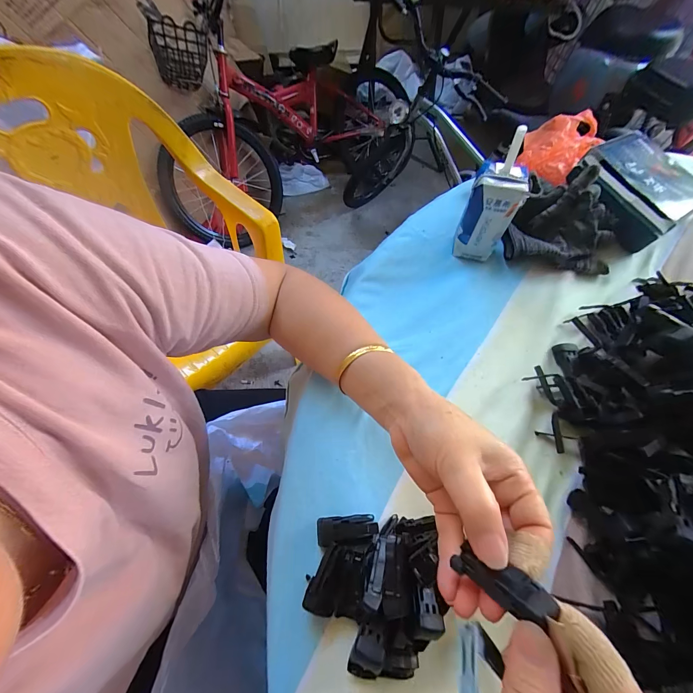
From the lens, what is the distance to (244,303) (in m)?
0.277

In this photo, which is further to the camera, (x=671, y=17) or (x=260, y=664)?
(x=671, y=17)

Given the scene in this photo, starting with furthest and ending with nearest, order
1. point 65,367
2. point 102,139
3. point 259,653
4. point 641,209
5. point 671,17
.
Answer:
point 671,17
point 102,139
point 259,653
point 641,209
point 65,367

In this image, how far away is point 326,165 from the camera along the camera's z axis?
5.758 ft

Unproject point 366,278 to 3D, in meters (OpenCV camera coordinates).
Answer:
(0.025, -0.083, 0.387)

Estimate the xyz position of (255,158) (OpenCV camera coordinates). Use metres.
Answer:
(-0.417, -0.857, 1.447)

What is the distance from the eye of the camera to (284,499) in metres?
0.275

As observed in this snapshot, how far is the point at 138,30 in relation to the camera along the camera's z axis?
128.7cm

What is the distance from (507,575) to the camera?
5.99 inches

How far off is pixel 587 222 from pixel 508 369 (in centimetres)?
22.4

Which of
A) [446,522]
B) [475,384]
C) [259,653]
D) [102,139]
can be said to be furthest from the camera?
[102,139]

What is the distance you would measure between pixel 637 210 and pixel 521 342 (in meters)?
0.233

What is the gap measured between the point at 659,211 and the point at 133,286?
22.25 inches

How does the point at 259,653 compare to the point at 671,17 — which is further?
the point at 671,17

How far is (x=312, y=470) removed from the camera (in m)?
0.281

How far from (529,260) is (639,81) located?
1.883m

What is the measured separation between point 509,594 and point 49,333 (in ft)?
0.854

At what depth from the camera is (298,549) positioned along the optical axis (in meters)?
0.257

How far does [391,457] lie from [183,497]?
17.6cm

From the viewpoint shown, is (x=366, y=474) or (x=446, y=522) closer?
(x=446, y=522)

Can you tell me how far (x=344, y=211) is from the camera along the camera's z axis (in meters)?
1.698

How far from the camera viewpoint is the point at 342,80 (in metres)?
1.866

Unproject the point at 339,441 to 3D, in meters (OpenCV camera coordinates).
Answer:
(-0.007, 0.088, 0.294)
